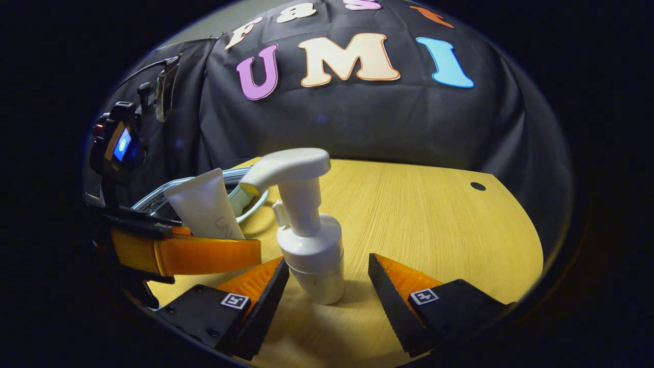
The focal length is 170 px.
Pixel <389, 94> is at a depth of 423 millimetres.
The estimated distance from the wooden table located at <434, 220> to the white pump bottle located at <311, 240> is 265 millimetres.
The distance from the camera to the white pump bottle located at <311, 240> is 96 millimetres.
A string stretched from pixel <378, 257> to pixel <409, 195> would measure 260 millimetres.
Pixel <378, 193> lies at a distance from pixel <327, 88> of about 453 millimetres.
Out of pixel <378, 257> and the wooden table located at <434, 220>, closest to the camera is pixel <378, 257>.
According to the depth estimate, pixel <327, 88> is 477 millimetres from the camera.
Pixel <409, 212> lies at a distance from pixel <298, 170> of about 281 millimetres.
